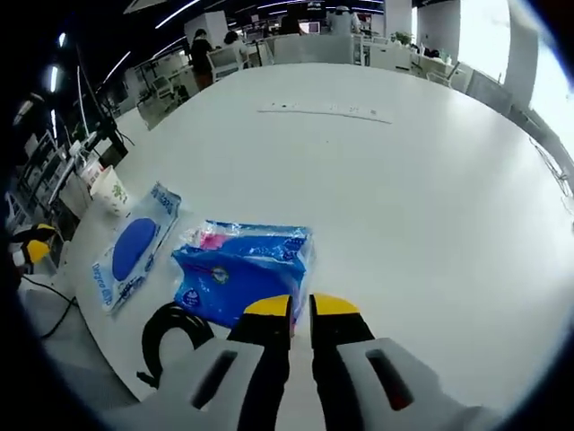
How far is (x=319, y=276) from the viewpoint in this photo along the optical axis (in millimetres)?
165

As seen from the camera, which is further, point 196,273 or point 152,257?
point 152,257

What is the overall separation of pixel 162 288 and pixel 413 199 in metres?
0.320

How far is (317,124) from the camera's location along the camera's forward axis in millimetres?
320

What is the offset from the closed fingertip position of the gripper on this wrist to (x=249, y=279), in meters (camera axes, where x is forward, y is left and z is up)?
(0.022, 0.050, -0.003)

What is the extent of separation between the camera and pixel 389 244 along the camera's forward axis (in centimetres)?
17.4

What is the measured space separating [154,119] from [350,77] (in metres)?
4.350

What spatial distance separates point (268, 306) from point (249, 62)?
11.075 ft

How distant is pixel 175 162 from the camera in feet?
1.030

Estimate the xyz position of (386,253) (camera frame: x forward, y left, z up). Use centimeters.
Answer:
(16.9, -9.0, -4.3)

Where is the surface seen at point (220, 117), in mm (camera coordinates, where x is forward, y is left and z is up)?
(406, 187, 232)

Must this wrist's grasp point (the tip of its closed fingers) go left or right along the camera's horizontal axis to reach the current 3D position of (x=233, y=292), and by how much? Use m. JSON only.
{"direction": "left", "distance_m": 0.065}

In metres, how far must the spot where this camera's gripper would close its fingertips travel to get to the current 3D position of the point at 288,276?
0.022

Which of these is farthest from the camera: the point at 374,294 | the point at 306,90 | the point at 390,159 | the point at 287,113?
the point at 306,90

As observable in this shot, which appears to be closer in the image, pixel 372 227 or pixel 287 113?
pixel 372 227

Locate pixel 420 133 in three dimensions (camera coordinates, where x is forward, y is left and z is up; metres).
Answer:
(0.286, -0.242, 0.149)

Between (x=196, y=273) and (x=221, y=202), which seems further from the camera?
(x=221, y=202)

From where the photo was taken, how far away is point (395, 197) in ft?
0.678

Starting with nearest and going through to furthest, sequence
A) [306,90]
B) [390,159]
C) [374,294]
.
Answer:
[374,294]
[390,159]
[306,90]

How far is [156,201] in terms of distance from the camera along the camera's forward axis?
233 millimetres

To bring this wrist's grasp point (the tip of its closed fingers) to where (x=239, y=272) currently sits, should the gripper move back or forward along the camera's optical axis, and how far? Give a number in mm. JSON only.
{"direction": "forward", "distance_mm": 24}

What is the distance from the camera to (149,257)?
18.6 cm

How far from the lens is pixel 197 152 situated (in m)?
0.319

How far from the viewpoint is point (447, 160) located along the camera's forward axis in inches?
9.37

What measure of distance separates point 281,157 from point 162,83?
488.9 centimetres

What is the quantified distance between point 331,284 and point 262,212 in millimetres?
110

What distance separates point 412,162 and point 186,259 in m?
0.314
